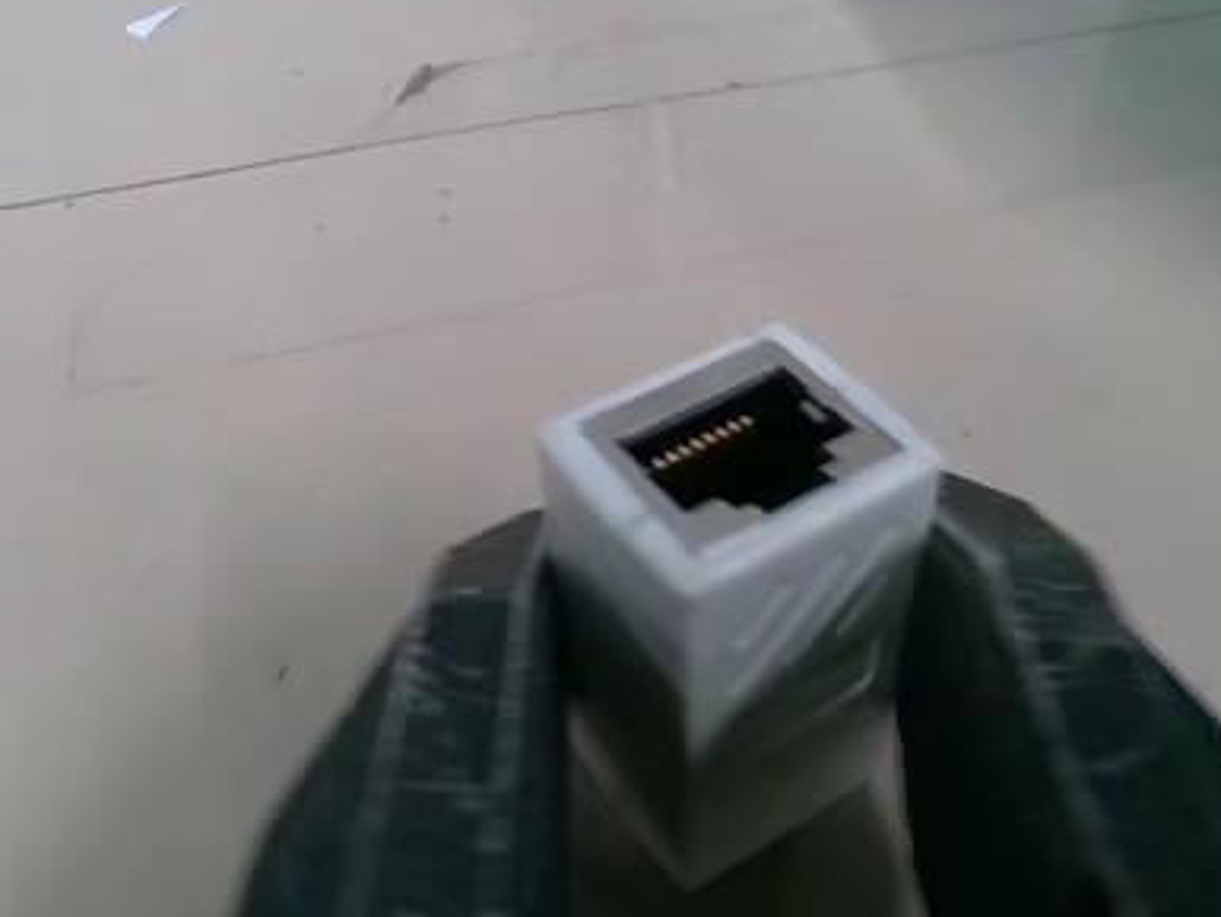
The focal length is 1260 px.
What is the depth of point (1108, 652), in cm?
7.2
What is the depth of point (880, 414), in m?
0.085
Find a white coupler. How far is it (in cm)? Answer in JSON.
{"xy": [734, 553], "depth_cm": 7.6}
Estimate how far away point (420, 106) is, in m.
0.173
